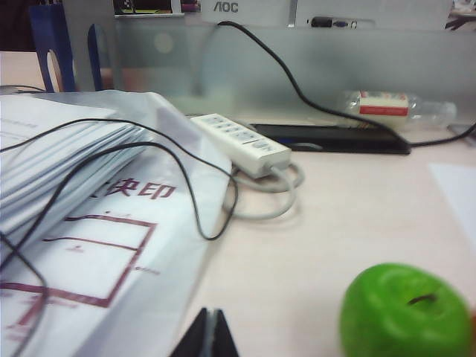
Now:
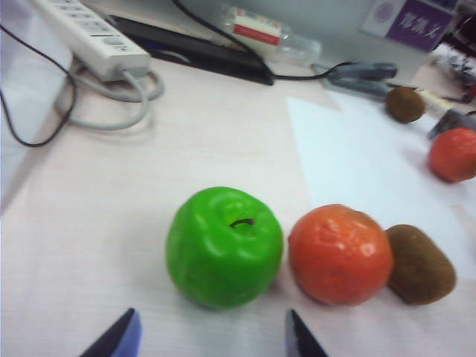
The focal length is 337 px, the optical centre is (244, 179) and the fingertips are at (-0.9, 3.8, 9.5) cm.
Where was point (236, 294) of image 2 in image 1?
out of view
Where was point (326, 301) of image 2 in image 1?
out of view
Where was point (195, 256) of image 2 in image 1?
[378, 337]
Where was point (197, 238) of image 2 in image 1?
[376, 318]
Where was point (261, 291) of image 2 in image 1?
out of view
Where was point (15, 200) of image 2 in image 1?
[201, 287]
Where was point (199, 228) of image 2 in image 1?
[377, 308]
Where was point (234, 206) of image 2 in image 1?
[408, 283]
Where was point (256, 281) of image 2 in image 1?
out of view
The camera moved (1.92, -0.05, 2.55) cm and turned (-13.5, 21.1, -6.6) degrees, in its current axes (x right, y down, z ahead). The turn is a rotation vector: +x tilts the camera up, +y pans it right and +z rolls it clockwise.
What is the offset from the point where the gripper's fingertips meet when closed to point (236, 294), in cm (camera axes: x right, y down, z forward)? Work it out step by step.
In image 1: out of view, so can't triangulate
Estimated depth ≈ 20.7 cm
Right of the camera = (x - centre x) · depth / focal length = (236 - 244) · 20.7 / 337 = -0.5 cm
Down from the camera = (y - centre y) · depth / focal length = (294 - 179) · 20.7 / 337 = 7.1 cm
From the fingertips = (right, down, depth) - fingertips = (-0.5, 7.1, 20.7) - (-0.9, 3.8, 9.5) = (0.4, 3.3, 11.2) cm
Between the fingers? no
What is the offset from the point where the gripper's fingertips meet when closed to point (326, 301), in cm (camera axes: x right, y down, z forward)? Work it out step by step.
In image 1: out of view, so can't triangulate
Estimated depth ≈ 24.8 cm
Right of the camera = (x - centre x) · depth / focal length = (326 - 244) · 24.8 / 337 = 6.0 cm
Down from the camera = (y - centre y) · depth / focal length = (301 - 179) · 24.8 / 337 = 9.0 cm
From the fingertips = (right, down, depth) - fingertips = (6.0, 9.0, 24.8) - (-0.9, 3.8, 9.5) = (6.9, 5.2, 15.3) cm
Between the fingers? no
